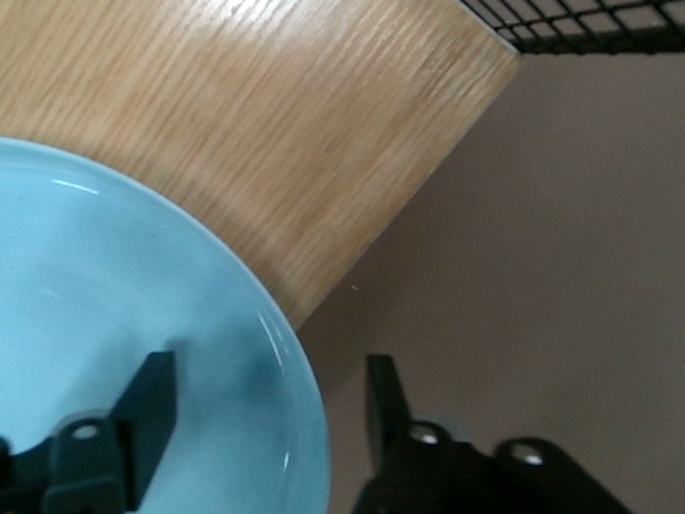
<question>Can you confirm the plate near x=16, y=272 lies to the right of the end effector?</question>
<answer>no</answer>
